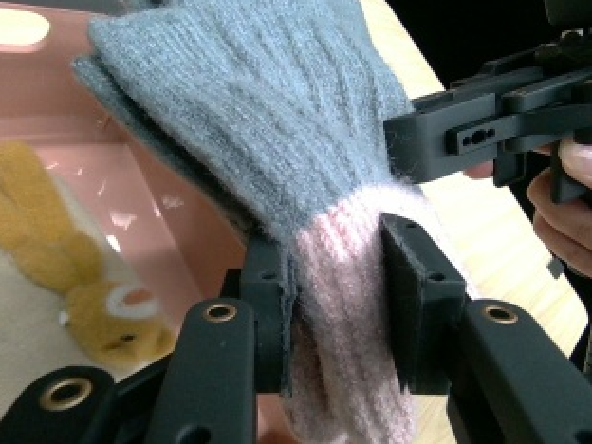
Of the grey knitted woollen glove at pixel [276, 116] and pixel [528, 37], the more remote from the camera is pixel [528, 37].
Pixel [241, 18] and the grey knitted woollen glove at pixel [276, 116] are 3.3 cm apart.
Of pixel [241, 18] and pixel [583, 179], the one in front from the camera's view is pixel [241, 18].
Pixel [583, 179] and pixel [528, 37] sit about 64.3 cm from each other.
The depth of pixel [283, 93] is 10.4 cm.
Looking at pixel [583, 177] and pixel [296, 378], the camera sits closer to pixel [296, 378].
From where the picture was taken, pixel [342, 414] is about 9.0 cm away.
